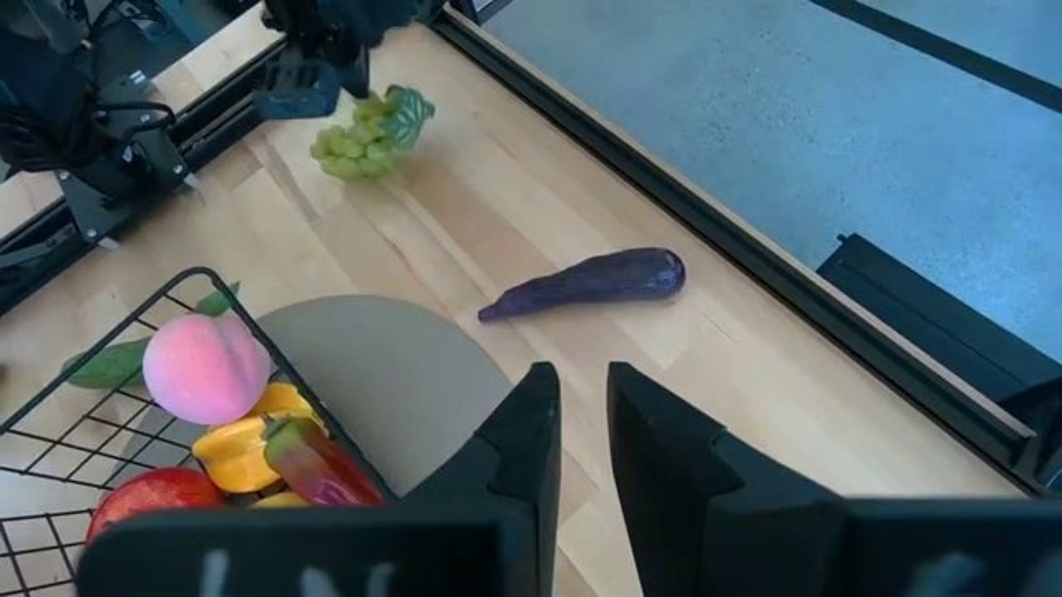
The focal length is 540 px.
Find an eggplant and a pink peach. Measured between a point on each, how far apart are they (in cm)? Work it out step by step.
Eggplant: at (636, 274), depth ≈ 40.3 cm
Pink peach: at (204, 357), depth ≈ 34.9 cm
Gap across the image ≈ 30.0 cm
Depth gap = 40.3 - 34.9 = 5.4 cm
Straight-line distance = sqrt(gap across the image^2 + depth gap^2) = sqrt(30.0^2 + 5.4^2) = 30.5 cm
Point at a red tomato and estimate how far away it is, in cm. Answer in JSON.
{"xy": [168, 488], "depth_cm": 36.7}
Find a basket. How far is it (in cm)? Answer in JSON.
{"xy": [141, 440], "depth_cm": 46.7}
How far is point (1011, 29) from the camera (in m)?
1.431
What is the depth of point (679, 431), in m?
0.074
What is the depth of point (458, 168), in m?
0.522
